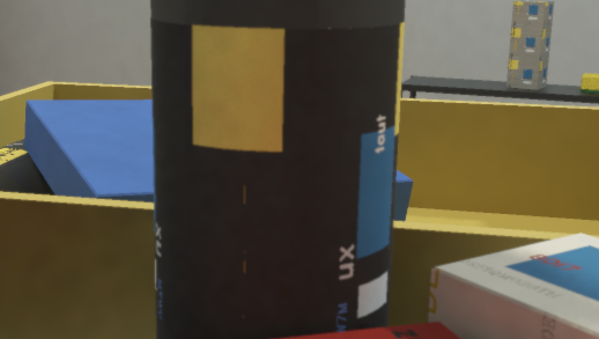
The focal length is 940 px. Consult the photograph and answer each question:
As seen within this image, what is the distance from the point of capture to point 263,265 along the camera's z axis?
0.263 metres

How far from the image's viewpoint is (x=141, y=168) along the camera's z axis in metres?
0.422

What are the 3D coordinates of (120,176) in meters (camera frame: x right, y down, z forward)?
(-0.078, 0.003, 0.409)

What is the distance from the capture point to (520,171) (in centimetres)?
61.4

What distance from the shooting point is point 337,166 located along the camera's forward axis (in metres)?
0.261

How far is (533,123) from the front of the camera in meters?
0.606

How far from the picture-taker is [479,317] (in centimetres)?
26.7

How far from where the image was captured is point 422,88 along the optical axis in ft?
7.369

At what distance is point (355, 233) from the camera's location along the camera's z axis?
0.885 ft

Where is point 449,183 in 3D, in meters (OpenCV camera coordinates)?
(0.099, 0.009, 0.624)

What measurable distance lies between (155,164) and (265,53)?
2.19 inches

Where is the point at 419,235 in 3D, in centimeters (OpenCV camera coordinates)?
(4.2, 2.3, 33.4)

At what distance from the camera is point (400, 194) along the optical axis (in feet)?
1.513
